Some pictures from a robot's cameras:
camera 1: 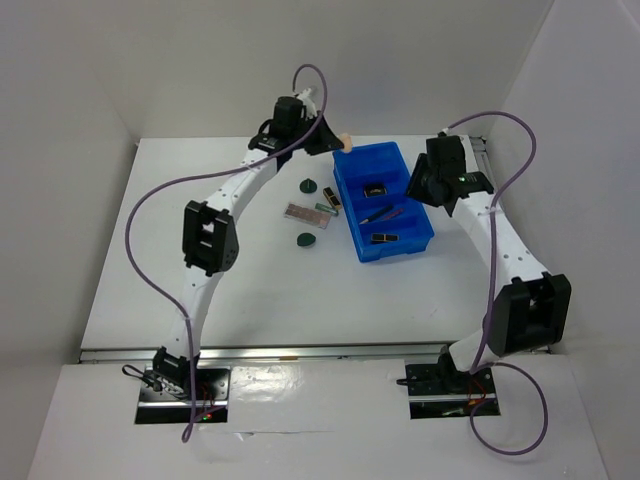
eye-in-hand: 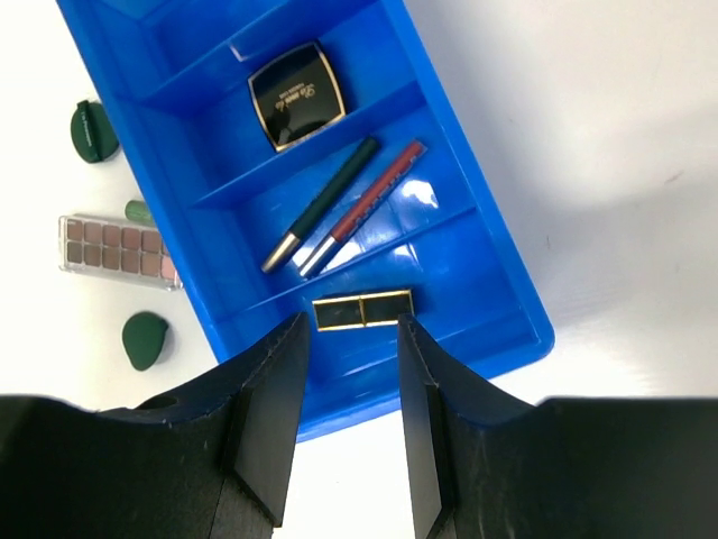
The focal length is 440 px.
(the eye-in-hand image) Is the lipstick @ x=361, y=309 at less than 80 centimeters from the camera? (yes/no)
yes
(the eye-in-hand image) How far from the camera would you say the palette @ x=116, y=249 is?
Close to 39.2 centimeters.
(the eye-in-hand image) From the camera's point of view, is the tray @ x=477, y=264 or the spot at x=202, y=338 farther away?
The spot at x=202, y=338 is farther.
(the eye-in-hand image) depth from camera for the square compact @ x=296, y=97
Looks like 31.4 centimeters.
